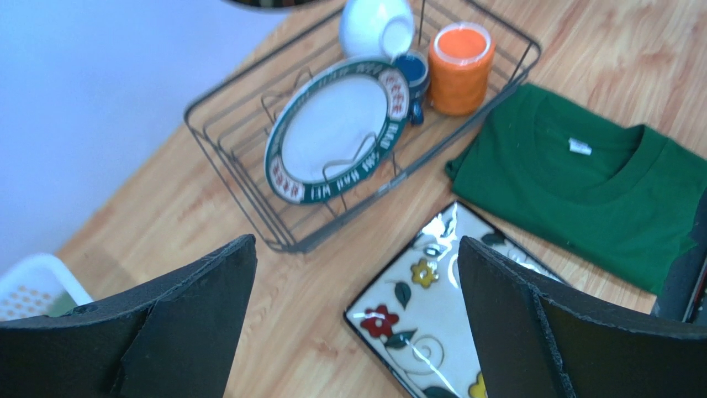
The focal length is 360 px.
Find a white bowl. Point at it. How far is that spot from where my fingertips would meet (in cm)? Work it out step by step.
Where the fingertips would meet: at (356, 248), depth ≈ 14.9 cm
White bowl: at (376, 26), depth ≈ 49.2 cm
Forward = object depth - fingertip depth = 49.2 - 14.9 = 34.3 cm
Right of the fingertips ≈ 2.6 cm
Down from the fingertips ≈ -26.1 cm
Distance = sqrt(forward^2 + right^2 + down^2) = sqrt(34.3^2 + 2.6^2 + (-26.1)^2) = 43.2 cm
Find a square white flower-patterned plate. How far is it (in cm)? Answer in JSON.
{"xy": [406, 317], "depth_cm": 42.4}
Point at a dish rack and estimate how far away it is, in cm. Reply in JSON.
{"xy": [232, 116], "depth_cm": 59.6}
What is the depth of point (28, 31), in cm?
38.7
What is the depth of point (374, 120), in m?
0.46
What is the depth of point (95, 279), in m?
0.51
